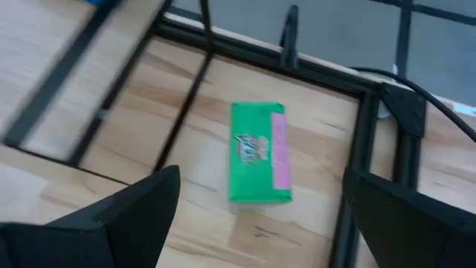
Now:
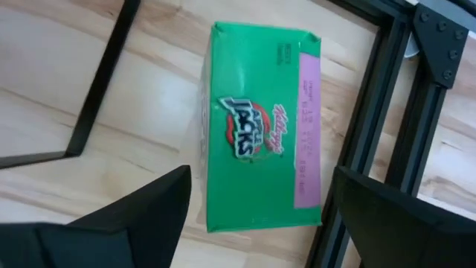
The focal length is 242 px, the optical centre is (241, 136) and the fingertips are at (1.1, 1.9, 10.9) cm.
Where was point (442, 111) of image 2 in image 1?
[425, 155]
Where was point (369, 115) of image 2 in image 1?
[358, 160]
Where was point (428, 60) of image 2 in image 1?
[398, 118]
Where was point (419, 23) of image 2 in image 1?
[385, 94]
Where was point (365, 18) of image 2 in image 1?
[348, 95]
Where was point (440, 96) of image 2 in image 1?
[417, 143]
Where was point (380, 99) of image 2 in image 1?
[364, 147]
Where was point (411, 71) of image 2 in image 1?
[393, 129]
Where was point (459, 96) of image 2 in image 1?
[442, 145]
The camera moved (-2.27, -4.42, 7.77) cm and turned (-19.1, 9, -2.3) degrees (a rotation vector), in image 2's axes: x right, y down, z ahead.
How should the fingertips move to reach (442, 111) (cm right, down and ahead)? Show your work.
In image 1: (425, 155)
Lens distortion: small
With the camera's turn undone = (425, 155) rotated by (19.1, -9, 2.3) degrees = (375, 81)
Parallax in x = 375 − 442 = -67 px
Pixels from centre = 375 − 241 = 134 px
Depth = (focal length × move right − pixels from centre × move ahead) / parallax = (242 × (-2.27) − 134 × 7.77) / (-67) = (-549.34 − 1041.18) / (-67) = -1590.52 / (-67) = 23.7 cm
Right of the camera ≈ 20.0 cm
Down from the camera ≈ -2.5 cm
From the fingertips = (right, down, depth) − fingertips = (20.0, -2.5, 23.7) − (1.1, 1.9, 10.9) = (18.9, -4.4, 12.8) cm
If I closed now, would that point be between the fingertips? no
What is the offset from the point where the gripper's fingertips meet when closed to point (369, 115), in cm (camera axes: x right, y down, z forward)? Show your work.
In image 1: (358, 160)
Lens distortion: small
With the camera's turn undone = (358, 160) rotated by (19.1, -9, 2.3) degrees = (316, 83)
Parallax in x = 316 − 369 = -53 px
Pixels from centre = 316 − 241 = 75 px
Depth = (focal length × move right − pixels from centre × move ahead) / parallax = (242 × (-2.27) − 75 × 7.77) / (-53) = (-549.34 − 582.75) / (-53) = -1132.09 / (-53) = 21.4 cm
Right of the camera = (x − centre x) × depth / focal length = (369 − 241) × 21.4 / 242 = 11.3 cm
Down from the camera = (y − centre y) × depth / focal length = (115 − 136) × 21.4 / 242 = -1.9 cm
From the fingertips = (right, down, depth) − fingertips = (11.3, -1.9, 21.4) − (1.1, 1.9, 10.9) = (10.2, -3.8, 10.5) cm
If I closed now, would that point be between the fingertips? no
